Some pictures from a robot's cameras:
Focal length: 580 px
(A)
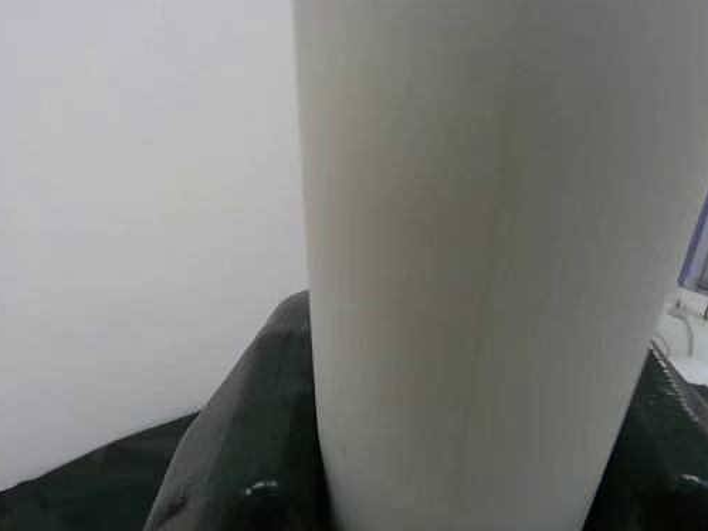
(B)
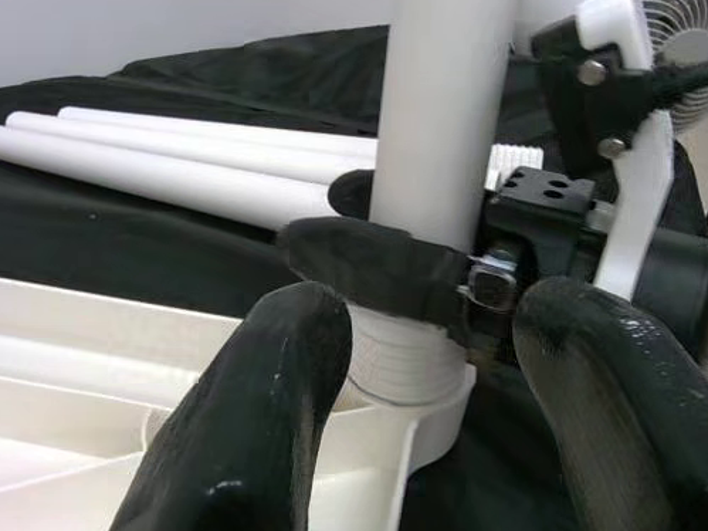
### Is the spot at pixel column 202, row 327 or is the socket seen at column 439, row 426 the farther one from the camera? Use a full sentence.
Ranking the spot at pixel column 202, row 327 and the socket seen at column 439, row 426 by depth, the farther comes out as the spot at pixel column 202, row 327.

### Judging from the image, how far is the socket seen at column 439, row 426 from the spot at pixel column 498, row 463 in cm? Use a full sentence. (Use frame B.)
The direct distance between the socket seen at column 439, row 426 and the spot at pixel column 498, row 463 works out to 5.0 centimeters.

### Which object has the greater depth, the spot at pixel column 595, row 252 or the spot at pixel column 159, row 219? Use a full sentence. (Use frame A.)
Of the pair the spot at pixel column 595, row 252 and the spot at pixel column 159, row 219, the one farther out is the spot at pixel column 159, row 219.

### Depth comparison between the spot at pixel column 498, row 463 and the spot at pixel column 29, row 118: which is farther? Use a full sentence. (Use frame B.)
Of the spot at pixel column 498, row 463 and the spot at pixel column 29, row 118, the camera is farther from the spot at pixel column 29, row 118.

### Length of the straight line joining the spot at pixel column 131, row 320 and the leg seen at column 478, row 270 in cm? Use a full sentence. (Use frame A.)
The distance of the spot at pixel column 131, row 320 from the leg seen at column 478, row 270 is about 49.4 centimeters.

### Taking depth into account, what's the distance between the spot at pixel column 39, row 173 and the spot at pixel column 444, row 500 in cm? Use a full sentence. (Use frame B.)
From the spot at pixel column 39, row 173 to the spot at pixel column 444, row 500 it is 34.3 centimeters.

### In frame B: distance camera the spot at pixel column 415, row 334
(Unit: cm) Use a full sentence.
The range from the camera to the spot at pixel column 415, row 334 is 18.1 centimeters.

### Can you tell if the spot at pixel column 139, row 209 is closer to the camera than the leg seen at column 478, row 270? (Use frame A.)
Nope

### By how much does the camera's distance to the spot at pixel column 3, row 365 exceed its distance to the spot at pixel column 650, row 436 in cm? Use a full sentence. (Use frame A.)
The spot at pixel column 3, row 365 is farther from the camera than the spot at pixel column 650, row 436 by 39.1 centimeters.

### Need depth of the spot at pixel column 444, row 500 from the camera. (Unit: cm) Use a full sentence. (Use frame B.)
The estimated depth of the spot at pixel column 444, row 500 from the camera is 23.1 centimeters.

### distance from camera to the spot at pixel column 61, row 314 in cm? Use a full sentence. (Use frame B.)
The z-distance from the camera to the spot at pixel column 61, row 314 is 25.6 centimeters.

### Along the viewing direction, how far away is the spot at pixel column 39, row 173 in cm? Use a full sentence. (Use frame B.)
The estimated depth of the spot at pixel column 39, row 173 from the camera is 40.7 centimeters.

